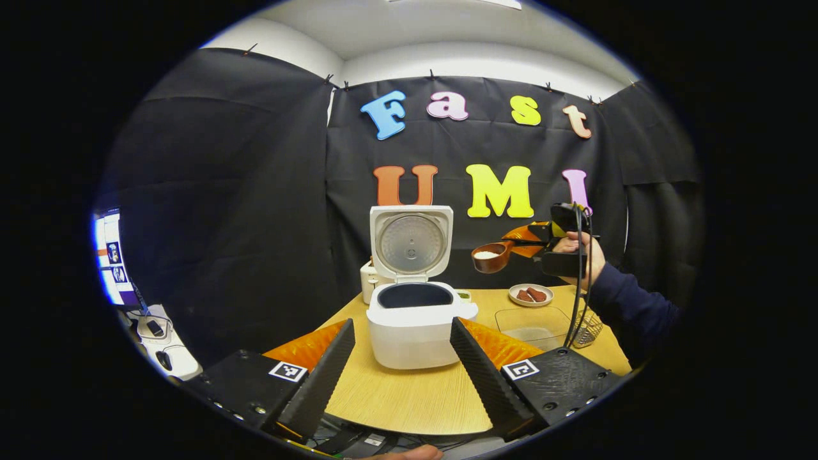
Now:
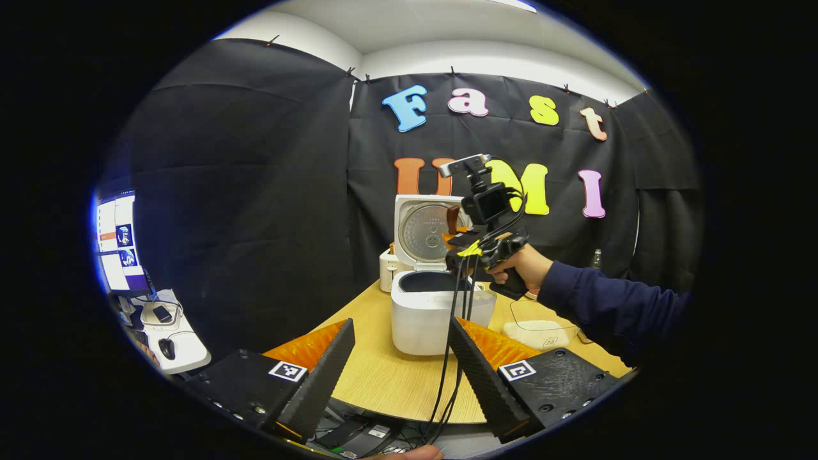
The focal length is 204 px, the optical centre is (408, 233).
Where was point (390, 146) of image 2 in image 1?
[369, 155]
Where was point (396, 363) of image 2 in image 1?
[379, 378]
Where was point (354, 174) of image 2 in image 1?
[333, 185]
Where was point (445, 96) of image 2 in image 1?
[424, 100]
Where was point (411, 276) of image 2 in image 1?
[392, 289]
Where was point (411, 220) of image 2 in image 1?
[388, 232]
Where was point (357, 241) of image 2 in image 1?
[339, 253]
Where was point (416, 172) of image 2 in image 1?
[397, 180]
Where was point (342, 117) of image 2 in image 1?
[320, 126]
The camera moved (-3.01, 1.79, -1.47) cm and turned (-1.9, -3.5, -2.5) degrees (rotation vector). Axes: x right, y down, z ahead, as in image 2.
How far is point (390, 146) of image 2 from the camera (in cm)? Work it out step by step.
Same point in image 1: (369, 155)
Lens distortion: too large to triangulate
Depth by eye ≈ 97.6 cm
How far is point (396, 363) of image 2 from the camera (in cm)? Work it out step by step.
Same point in image 1: (379, 378)
Lens distortion: too large to triangulate
Depth by eye ≈ 35.3 cm
